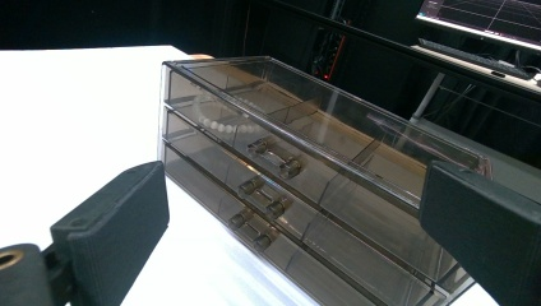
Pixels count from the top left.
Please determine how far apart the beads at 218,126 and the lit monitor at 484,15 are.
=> 60.2 inches
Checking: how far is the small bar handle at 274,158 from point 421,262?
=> 3.9 inches
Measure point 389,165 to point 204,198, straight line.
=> 6.5 inches
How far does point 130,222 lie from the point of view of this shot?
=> 2.8 inches
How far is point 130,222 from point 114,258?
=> 0.4 inches
